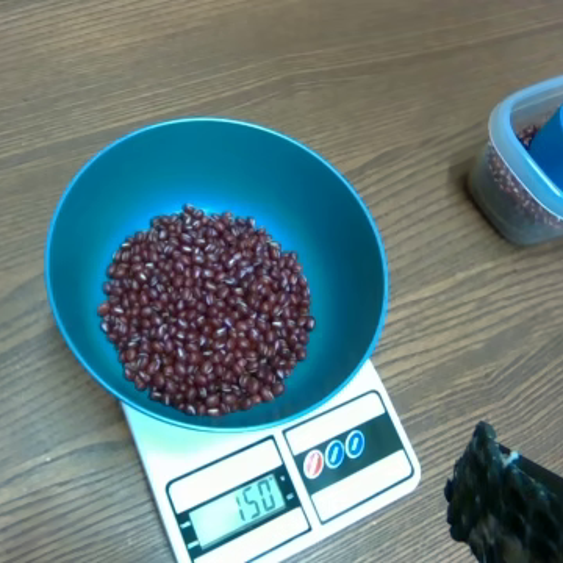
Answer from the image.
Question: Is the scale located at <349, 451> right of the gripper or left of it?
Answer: right

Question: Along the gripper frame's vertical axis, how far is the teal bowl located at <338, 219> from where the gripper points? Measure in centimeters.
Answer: down by 2.2 centimeters

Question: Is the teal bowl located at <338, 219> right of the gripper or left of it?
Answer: right

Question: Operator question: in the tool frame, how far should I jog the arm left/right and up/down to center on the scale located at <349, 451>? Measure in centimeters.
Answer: right by 7.4 centimeters, down by 14.9 centimeters

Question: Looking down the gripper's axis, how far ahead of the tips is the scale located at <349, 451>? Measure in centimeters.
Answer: 15.4 centimeters

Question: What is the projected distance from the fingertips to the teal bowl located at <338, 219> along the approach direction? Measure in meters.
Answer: 0.201 meters

